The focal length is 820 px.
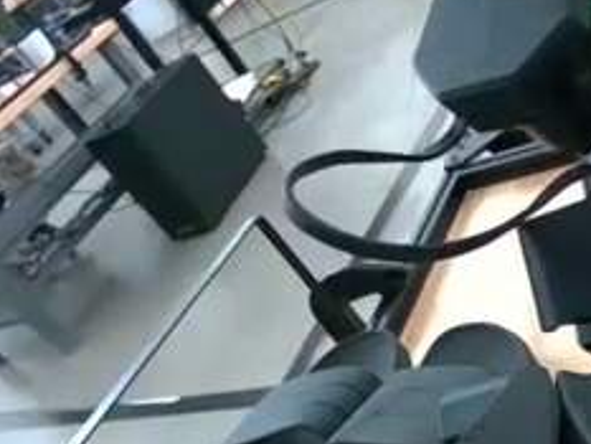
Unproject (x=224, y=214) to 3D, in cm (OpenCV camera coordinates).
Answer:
(-29.4, -3.0, 384.0)

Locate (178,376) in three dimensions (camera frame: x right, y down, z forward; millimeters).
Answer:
(-386, 537, 2979)

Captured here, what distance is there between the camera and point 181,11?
4720mm

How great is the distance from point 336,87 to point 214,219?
3.522 ft

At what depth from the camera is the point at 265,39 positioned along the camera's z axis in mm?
5477

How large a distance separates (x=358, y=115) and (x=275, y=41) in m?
1.659

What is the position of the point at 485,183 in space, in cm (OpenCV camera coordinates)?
(18.0, -3.7, 76.8)

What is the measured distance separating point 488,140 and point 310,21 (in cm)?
480.3

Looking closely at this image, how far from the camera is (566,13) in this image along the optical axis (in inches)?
8.22

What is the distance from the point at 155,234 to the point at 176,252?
0.362m

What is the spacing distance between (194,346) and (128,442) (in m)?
0.417

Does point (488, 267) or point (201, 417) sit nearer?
point (488, 267)

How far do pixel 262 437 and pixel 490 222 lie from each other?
1.058ft

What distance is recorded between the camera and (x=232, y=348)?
9.509 ft

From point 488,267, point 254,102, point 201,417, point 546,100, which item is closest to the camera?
point 546,100

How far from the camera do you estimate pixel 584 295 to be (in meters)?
0.241

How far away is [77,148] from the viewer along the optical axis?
13.052 ft

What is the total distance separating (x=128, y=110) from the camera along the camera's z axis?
3.743 metres

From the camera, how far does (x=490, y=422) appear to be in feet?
0.274

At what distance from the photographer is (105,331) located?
3669 millimetres

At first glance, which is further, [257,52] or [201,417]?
[257,52]

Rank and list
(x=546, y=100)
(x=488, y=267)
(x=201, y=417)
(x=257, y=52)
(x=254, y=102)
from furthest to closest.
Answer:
(x=257, y=52) → (x=254, y=102) → (x=201, y=417) → (x=488, y=267) → (x=546, y=100)
